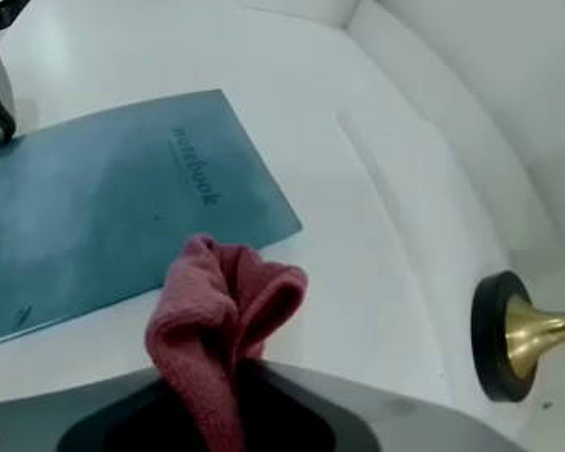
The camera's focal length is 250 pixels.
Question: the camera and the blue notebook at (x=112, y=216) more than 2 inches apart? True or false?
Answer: true

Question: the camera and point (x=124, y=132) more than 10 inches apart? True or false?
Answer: false

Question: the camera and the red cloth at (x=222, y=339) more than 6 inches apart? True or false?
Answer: false

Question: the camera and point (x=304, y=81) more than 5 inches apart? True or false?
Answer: true

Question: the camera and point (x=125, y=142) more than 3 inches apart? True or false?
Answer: true

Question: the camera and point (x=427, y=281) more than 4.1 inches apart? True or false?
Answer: true

